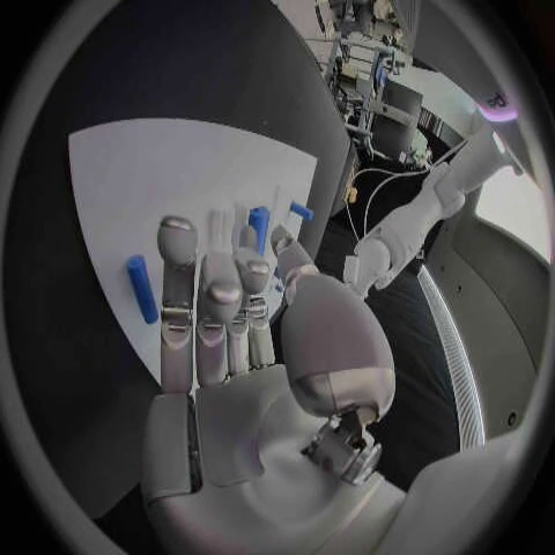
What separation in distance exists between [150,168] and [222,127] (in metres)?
0.069

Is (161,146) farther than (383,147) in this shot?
No

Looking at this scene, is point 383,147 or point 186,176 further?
point 383,147

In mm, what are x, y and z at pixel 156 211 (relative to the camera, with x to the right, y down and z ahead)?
(-88, -40, 94)

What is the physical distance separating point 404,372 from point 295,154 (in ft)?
4.782

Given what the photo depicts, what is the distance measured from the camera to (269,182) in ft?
0.654

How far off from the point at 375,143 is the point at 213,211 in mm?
1411

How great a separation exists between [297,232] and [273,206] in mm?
170

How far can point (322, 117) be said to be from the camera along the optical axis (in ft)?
0.809

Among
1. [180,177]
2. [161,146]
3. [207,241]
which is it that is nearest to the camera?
[161,146]

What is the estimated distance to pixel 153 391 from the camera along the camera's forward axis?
0.138 m

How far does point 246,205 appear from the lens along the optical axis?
0.180m

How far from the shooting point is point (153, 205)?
0.090 m

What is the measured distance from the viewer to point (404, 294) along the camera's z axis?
5.556 feet

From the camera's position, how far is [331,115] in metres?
0.275

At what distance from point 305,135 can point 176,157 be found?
0.231 metres

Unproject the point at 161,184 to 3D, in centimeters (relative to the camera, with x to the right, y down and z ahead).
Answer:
(-8.2, -5.5, 8.9)

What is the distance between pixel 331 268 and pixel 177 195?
5.529 feet

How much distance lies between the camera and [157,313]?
108 mm

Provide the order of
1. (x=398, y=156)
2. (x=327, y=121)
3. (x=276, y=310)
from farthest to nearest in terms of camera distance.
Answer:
(x=398, y=156), (x=276, y=310), (x=327, y=121)

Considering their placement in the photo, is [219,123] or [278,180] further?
[278,180]

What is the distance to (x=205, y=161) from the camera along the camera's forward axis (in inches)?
4.39

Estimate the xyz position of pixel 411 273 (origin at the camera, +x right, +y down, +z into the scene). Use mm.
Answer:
(2598, -54, 2246)
